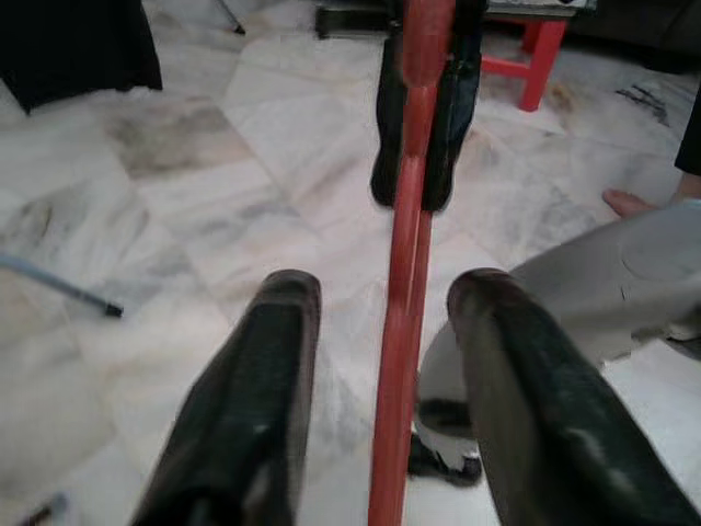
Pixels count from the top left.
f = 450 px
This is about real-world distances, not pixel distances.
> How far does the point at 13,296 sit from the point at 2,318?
about 4.8 centimeters
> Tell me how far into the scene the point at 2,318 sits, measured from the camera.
about 89.9 centimeters
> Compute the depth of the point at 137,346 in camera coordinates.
about 86.9 centimeters
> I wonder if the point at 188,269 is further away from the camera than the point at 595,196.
no
